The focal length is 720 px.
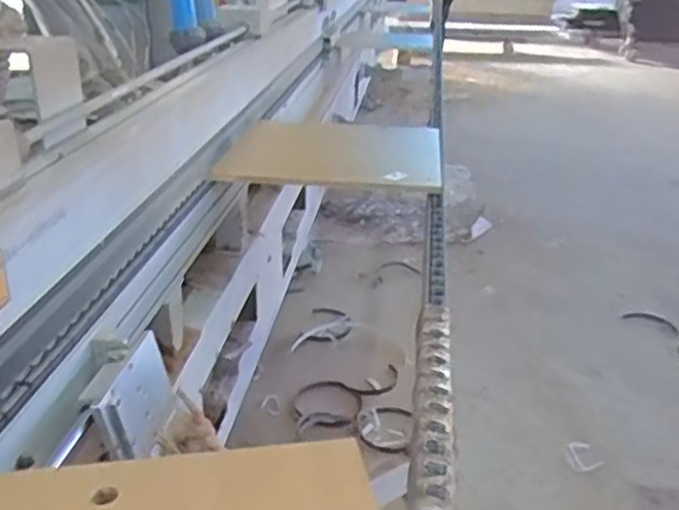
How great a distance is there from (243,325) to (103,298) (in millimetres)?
1151

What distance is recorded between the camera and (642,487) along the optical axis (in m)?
2.21

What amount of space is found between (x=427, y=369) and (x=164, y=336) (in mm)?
694

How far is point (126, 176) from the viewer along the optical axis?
1298 millimetres

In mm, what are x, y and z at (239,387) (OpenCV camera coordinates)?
(-299, 395, 2164)

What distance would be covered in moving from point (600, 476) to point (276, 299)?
1273 mm

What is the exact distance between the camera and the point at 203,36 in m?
1.95

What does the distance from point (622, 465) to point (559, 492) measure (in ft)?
0.91

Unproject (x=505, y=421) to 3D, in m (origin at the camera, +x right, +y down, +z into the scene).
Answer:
(0.559, 0.559, 2.439)

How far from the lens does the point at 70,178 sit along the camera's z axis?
3.585 ft

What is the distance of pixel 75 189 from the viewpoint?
109.7 centimetres

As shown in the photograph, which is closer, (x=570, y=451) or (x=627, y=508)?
(x=627, y=508)

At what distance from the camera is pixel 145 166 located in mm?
1387

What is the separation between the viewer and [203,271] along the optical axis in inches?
78.82

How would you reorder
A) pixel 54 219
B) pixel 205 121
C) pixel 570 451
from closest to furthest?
1. pixel 54 219
2. pixel 205 121
3. pixel 570 451

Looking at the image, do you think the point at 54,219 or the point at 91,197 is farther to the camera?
the point at 91,197

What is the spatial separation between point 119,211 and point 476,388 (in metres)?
1.67

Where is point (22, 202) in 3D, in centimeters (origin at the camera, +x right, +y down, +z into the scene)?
(-41.4, -6.9, 94.5)

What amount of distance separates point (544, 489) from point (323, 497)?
5.207 ft

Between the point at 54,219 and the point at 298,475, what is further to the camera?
the point at 54,219

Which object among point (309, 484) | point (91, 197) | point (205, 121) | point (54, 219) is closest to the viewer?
point (309, 484)

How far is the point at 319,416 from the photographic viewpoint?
236.9cm

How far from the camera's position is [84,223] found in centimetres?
110.0
